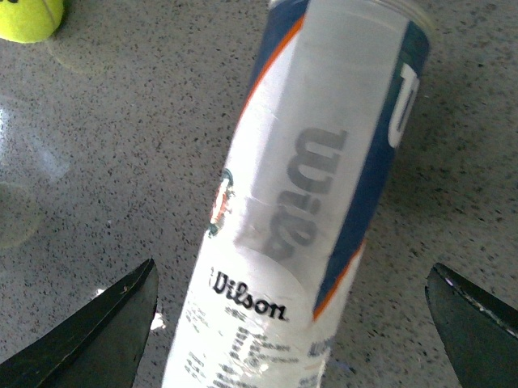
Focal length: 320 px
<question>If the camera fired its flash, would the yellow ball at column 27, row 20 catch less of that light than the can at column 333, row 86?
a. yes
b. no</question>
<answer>a</answer>
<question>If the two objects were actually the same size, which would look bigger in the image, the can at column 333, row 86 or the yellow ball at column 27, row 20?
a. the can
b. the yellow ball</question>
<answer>a</answer>
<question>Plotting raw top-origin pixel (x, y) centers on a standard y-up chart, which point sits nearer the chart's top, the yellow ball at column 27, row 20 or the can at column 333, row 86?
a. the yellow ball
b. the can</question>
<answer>b</answer>
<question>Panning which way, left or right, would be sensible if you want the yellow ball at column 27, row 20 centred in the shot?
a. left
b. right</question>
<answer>a</answer>
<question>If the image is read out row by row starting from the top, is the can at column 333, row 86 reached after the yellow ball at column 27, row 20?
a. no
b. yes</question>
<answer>b</answer>
